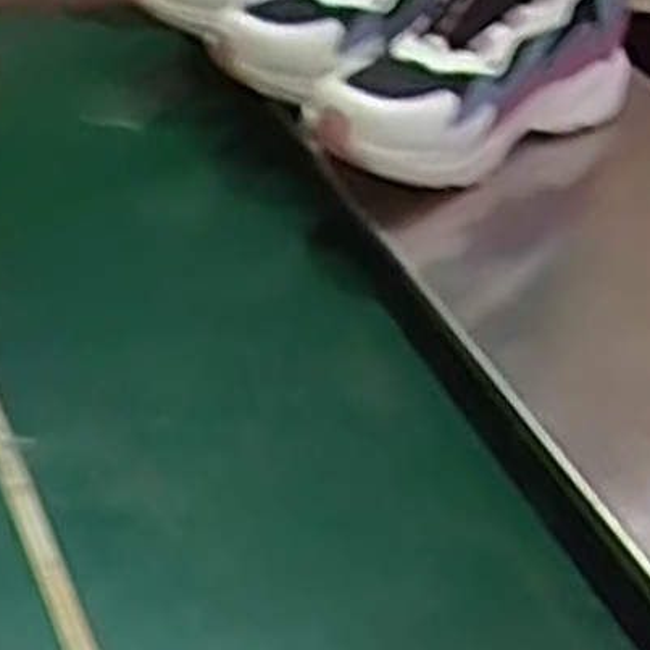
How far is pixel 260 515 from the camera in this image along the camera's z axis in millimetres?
558

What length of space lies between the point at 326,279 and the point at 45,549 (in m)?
0.284

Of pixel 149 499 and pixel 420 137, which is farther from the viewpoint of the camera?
pixel 420 137

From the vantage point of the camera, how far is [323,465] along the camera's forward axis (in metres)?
0.585

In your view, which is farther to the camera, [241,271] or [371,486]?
[241,271]

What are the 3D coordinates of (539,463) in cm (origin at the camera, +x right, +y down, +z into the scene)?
(9.9, 6.4, 58.2)

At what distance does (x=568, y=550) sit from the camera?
1.864 ft

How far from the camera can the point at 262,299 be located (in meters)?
0.739

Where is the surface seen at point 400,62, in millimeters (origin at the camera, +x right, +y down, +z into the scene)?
(44, -152, 756)

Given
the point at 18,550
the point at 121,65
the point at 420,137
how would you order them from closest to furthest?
the point at 18,550, the point at 420,137, the point at 121,65

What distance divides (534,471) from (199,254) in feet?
0.924

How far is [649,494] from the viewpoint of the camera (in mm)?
559

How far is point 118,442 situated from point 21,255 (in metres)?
0.205

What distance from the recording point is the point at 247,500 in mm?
563

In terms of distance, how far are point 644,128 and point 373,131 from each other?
0.278 meters

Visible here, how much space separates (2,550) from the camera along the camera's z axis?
0.534 m

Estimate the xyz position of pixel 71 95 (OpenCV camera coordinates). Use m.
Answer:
(-0.203, -0.182, 1.020)

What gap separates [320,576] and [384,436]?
0.105m

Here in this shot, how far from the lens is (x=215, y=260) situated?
2.560ft

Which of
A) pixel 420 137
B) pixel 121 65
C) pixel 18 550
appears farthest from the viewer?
pixel 121 65

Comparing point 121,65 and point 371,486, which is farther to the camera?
point 121,65

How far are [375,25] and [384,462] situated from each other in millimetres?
344

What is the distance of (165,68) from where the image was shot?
1010 millimetres
